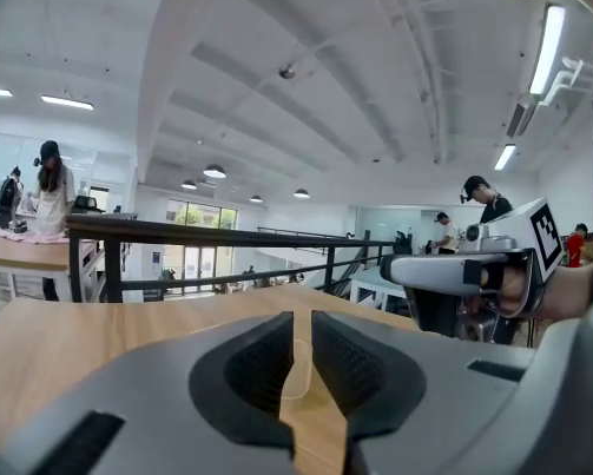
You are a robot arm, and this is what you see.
Prompt: Taking depth into account, what's the distance between the spot at (x=296, y=287) and the spot at (x=294, y=183)? Spell it out.
Response: Twenty-three feet

Prompt: Taking depth into account, what's the distance between the spot at (x=239, y=217) and the spot at (x=271, y=83)? Spell it out.
Response: Twenty feet

Prompt: Taking depth into account, what's the distance between the spot at (x=340, y=147) and the spot at (x=373, y=217)? Spell it out.
Response: Nine feet

Prompt: Need depth of the spot at (x=271, y=83) from the camera. Spell it out.
Response: Nine feet

Prompt: The spot at (x=373, y=217) — depth? Spell it out.
Response: Twenty feet

Prompt: How far from the camera would you say the spot at (x=294, y=183) is? Spell it out.
Response: Twenty-five feet

Prompt: What distance is the spot at (x=296, y=287) from the camera at? Spell it out.
Response: Three feet

Prompt: Depth estimate for the spot at (x=239, y=217), please. Spell it out.
Response: Twenty-seven feet

